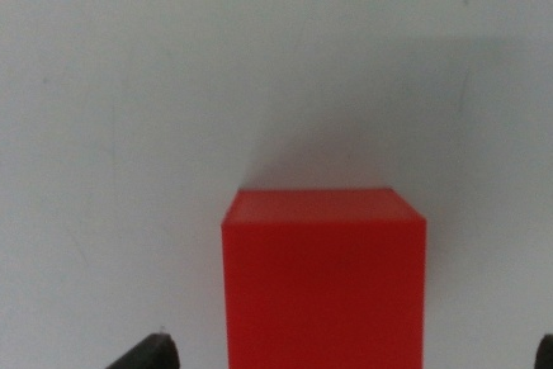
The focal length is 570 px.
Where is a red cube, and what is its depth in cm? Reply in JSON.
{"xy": [324, 298], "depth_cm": 13.5}
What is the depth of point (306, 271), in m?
0.13
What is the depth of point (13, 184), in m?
0.17
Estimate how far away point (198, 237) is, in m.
0.18
